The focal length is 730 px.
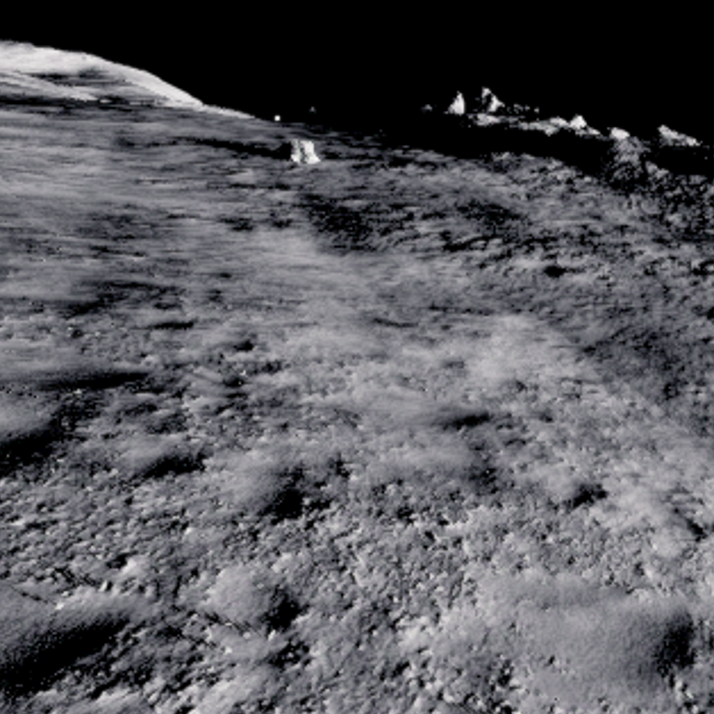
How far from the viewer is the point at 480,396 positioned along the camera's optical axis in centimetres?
987

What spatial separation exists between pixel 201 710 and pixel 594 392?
9106 millimetres

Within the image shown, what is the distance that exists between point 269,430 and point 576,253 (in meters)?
17.6

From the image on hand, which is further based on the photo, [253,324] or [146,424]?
[253,324]

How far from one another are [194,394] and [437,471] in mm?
2720

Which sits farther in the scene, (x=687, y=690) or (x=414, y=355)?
(x=414, y=355)

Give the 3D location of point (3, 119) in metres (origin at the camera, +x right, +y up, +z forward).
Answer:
(-15.90, 10.71, 34.88)

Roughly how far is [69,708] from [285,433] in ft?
12.7

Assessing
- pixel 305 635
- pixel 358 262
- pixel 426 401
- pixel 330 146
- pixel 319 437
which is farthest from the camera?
pixel 330 146

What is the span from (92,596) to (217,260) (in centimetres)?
1084

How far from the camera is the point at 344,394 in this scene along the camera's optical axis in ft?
29.0

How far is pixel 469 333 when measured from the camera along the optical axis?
13192 mm

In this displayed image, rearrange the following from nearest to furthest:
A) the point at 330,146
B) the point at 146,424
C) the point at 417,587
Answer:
1. the point at 417,587
2. the point at 146,424
3. the point at 330,146

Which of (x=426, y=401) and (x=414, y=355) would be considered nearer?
(x=426, y=401)

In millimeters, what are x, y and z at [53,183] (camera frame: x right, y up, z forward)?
(-8000, 4590, 20280)

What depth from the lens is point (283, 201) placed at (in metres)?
24.8

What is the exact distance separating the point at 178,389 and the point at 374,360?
132 inches

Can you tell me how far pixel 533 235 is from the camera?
24627 mm

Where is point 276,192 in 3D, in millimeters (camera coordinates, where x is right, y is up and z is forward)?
(-2773, 5796, 26345)

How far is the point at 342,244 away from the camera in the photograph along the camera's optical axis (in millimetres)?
19834

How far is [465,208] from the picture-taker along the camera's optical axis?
28.4 metres

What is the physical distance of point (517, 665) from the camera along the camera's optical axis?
4.54m

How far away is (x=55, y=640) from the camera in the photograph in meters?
4.09
